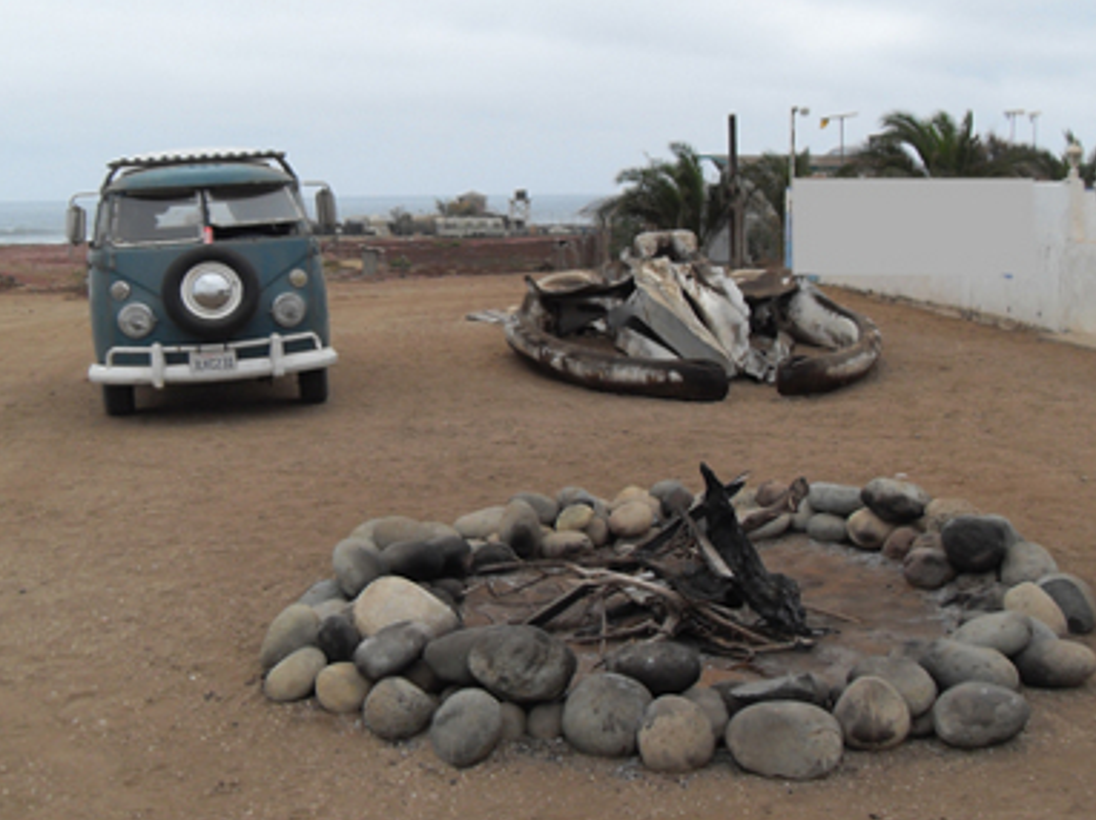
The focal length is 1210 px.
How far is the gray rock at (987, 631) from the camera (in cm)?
453.5
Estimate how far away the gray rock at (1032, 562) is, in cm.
533.2
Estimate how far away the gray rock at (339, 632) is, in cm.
460.9
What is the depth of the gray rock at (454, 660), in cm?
436.7
